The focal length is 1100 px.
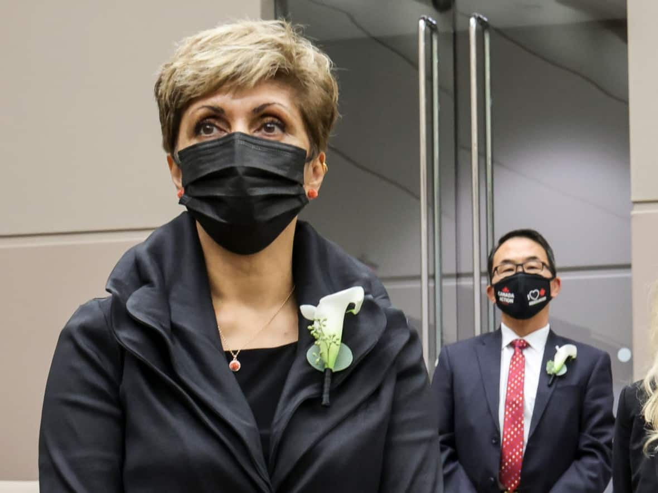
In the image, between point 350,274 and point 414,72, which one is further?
point 414,72

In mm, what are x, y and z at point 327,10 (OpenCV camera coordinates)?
(-10, -1200, 5602)

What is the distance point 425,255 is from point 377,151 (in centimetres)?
66

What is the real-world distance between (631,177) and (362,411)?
11.5 ft

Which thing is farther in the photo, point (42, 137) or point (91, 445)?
point (42, 137)

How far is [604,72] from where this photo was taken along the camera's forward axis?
534 cm

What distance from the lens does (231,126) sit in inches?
67.8

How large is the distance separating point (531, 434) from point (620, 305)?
1352mm

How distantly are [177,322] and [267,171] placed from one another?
27 cm

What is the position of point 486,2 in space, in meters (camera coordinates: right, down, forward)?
(0.78, -1.21, 5.47)

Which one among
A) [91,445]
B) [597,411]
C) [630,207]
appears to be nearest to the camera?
[91,445]

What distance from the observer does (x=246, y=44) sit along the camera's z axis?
1.74 metres

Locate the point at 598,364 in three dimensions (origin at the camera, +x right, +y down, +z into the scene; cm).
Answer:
(105, 46, 431)

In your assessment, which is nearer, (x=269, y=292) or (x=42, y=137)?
(x=269, y=292)

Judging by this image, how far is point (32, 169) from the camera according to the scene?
17.7ft

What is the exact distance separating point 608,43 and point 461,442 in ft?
7.24

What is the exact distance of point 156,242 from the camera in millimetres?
1790

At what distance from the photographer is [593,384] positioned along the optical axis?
4.25 metres

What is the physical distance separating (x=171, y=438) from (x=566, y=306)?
4042 millimetres

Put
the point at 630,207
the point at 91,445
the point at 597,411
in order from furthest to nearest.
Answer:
the point at 630,207
the point at 597,411
the point at 91,445

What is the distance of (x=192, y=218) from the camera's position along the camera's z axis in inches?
72.2

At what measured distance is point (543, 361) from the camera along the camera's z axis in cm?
437

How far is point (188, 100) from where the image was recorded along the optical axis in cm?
174
